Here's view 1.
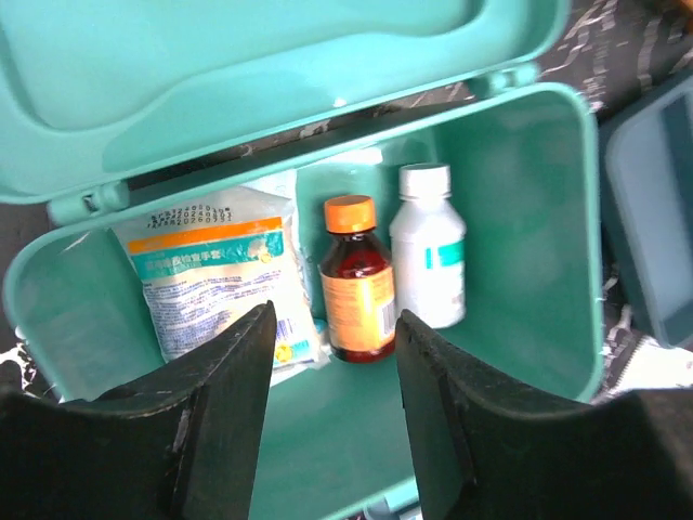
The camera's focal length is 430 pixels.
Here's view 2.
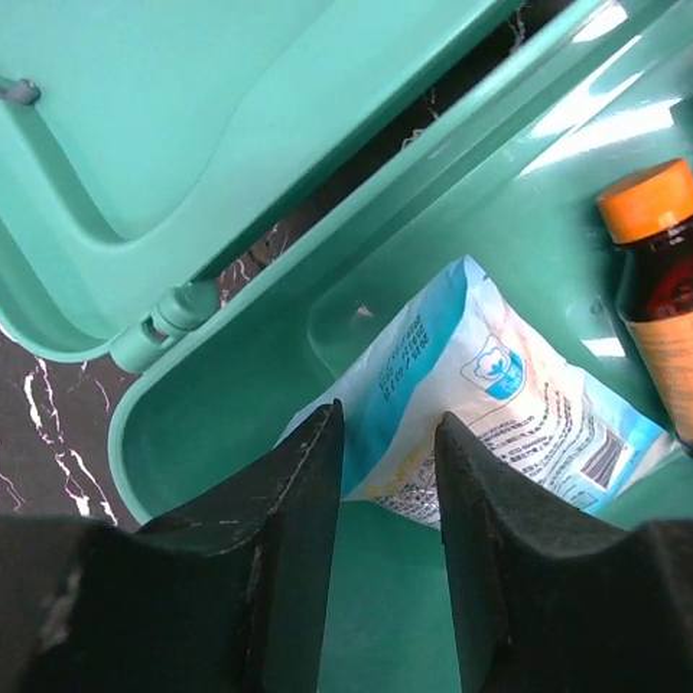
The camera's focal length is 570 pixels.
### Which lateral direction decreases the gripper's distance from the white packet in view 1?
Left

